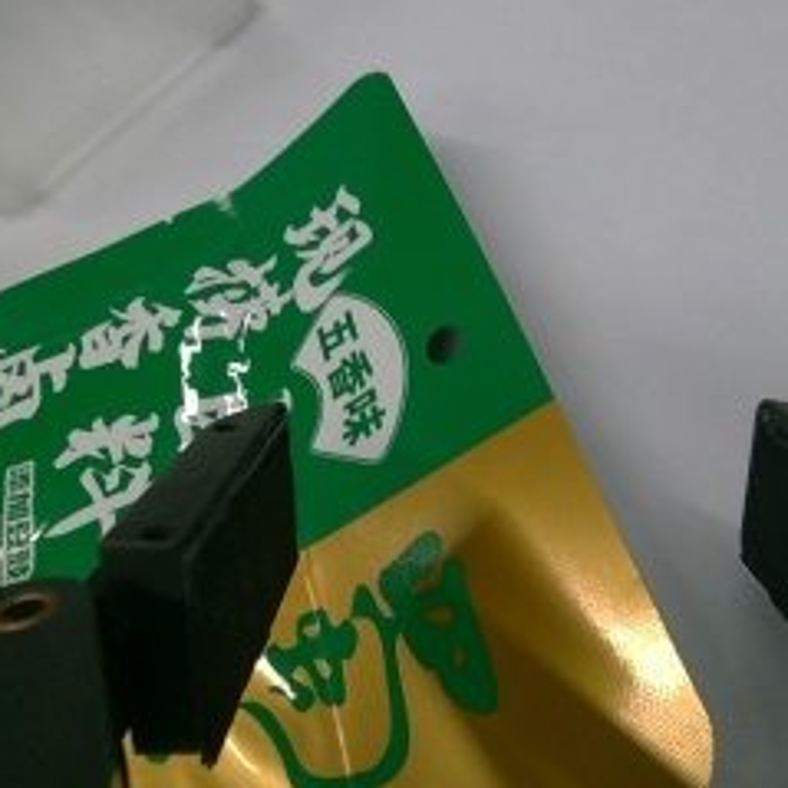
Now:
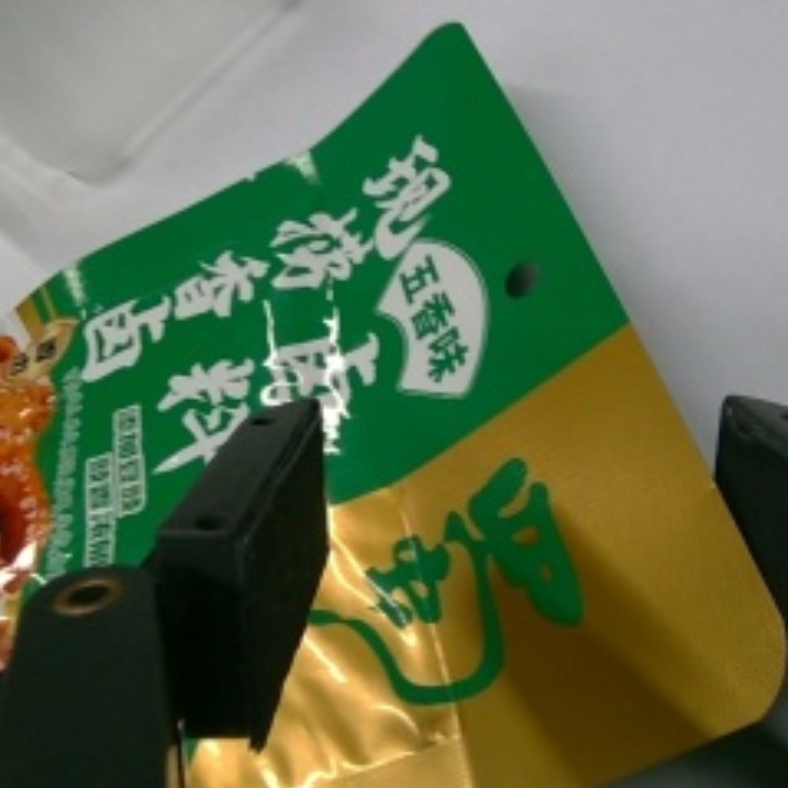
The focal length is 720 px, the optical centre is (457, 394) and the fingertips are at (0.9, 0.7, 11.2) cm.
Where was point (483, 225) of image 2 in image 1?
[404, 283]
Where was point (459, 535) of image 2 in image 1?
[368, 611]
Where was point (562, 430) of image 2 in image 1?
[481, 504]
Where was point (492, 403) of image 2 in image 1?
[409, 472]
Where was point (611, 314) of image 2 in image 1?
[535, 389]
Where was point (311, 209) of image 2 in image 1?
[230, 255]
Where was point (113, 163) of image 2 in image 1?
[28, 196]
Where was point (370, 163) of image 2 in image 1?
[292, 211]
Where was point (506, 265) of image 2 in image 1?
[427, 327]
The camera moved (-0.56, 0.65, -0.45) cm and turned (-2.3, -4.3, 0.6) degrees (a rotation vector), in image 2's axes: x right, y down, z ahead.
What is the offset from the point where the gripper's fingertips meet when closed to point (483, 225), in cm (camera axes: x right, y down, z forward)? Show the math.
Match in image 1: (404, 283)
Lens distortion: small
With the camera's turn undone = (404, 283) rotated by (2.3, 4.3, -0.6) degrees = (457, 254)
Parallax in y = 254 − 225 = 29 px
Pixels from centre = 254 − 394 = -140 px
Depth = (focal length × move down − pixels from centre × move ahead) / parallax = (720 × 0.65 − (-140) × (-0.45)) / 29 = (468 − 63) / 29 = 405 / 29 = 14.0 cm
Right of the camera = (x − centre x) × depth / focal length = (483 − 457) × 14.0 / 720 = 0.5 cm
Down from the camera = (y − centre y) × depth / focal length = (225 − 394) × 14.0 / 720 = -3.3 cm
From the fingertips = (right, down, depth) − fingertips = (0.5, -3.3, 14.0) − (0.9, 0.7, 11.2) = (-0.4, -4.0, 2.8) cm
Between the fingers? no
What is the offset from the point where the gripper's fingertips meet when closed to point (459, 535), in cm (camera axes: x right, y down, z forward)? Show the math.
Match in image 1: (368, 611)
Lens distortion: small
With the camera's turn undone = (368, 611) rotated by (2.3, 4.3, -0.6) degrees = (425, 579)
Parallax in y = 579 − 535 = 44 px
Pixels from centre = 579 − 394 = 185 px
Depth = (focal length × move down − pixels from centre × move ahead) / parallax = (720 × 0.65 − 185 × (-0.45)) / 44 = (468 − (-83.25)) / 44 = 551.25 / 44 = 12.5 cm
Right of the camera = (x − centre x) × depth / focal length = (459 − 457) × 12.5 / 720 = 0.0 cm
Down from the camera = (y − centre y) × depth / focal length = (535 − 394) × 12.5 / 720 = 2.4 cm
From the fingertips = (right, down, depth) − fingertips = (0.0, 2.4, 12.5) − (0.9, 0.7, 11.2) = (-0.9, 1.7, 1.3) cm
Between the fingers? no
